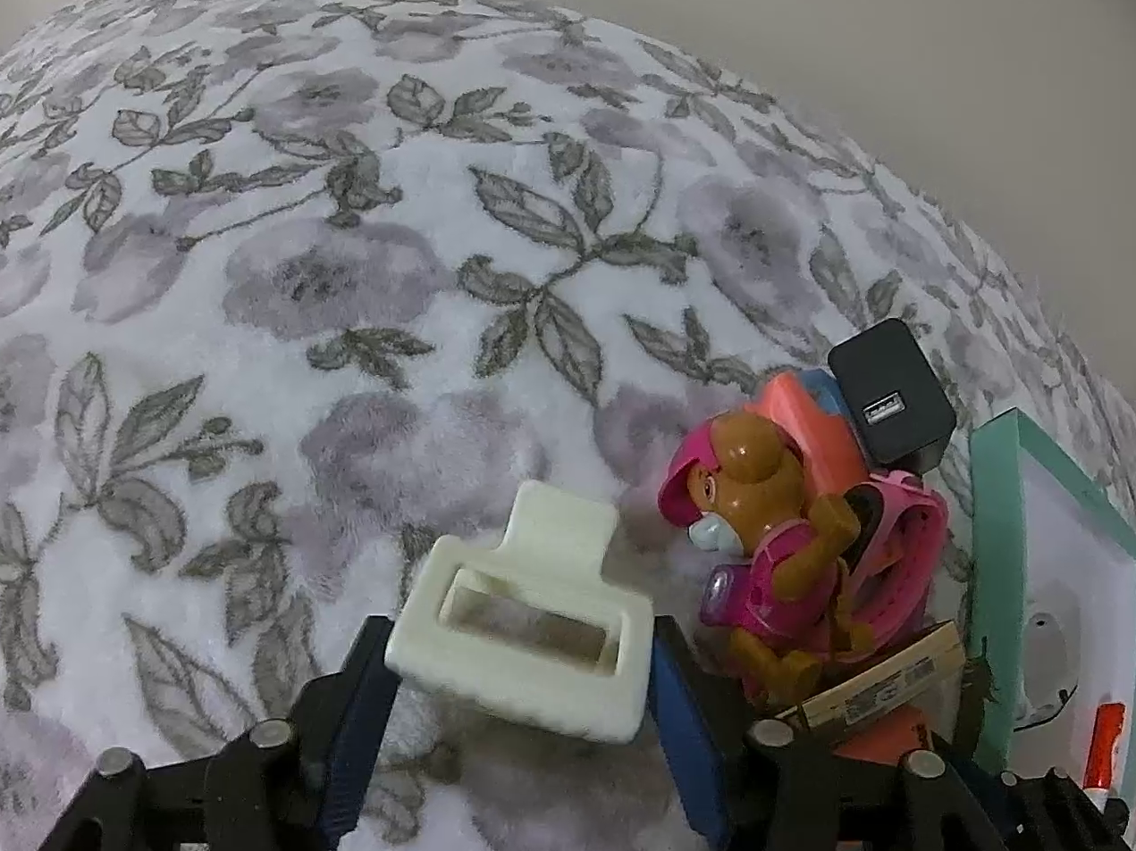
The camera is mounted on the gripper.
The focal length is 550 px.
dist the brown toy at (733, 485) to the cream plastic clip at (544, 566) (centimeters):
5.1
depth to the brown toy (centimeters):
12.8
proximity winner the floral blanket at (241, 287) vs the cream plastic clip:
cream plastic clip
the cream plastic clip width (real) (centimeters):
5.1
